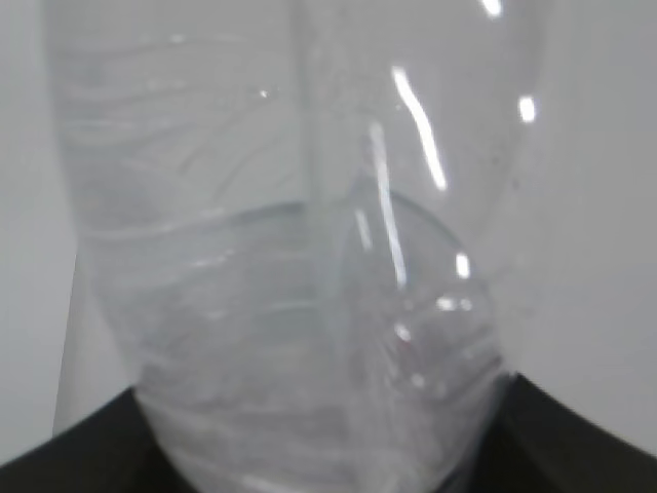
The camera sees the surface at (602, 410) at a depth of 299 millimetres.
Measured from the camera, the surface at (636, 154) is 302 millimetres away.
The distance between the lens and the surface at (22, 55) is 400 millimetres.
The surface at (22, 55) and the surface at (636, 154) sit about 446 millimetres from each other.
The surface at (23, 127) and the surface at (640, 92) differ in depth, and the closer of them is the surface at (640, 92).
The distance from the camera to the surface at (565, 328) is 310 millimetres.
